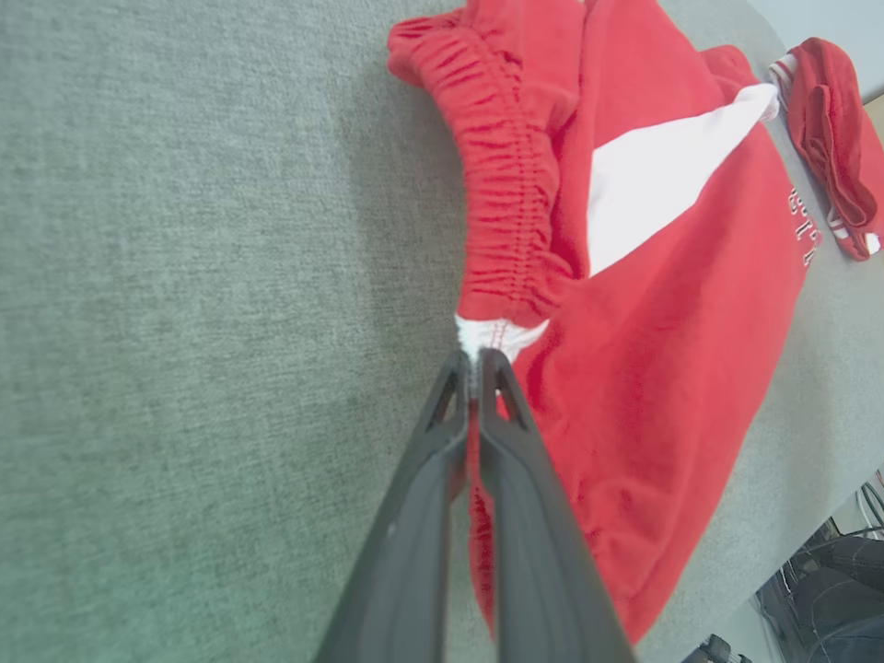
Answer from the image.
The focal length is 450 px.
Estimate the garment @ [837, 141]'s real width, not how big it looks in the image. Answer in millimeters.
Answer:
55 millimeters
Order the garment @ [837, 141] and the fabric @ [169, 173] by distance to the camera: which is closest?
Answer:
The fabric
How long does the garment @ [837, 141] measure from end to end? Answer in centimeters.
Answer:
17.6 centimeters
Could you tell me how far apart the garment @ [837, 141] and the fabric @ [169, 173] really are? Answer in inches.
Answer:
16.9 inches
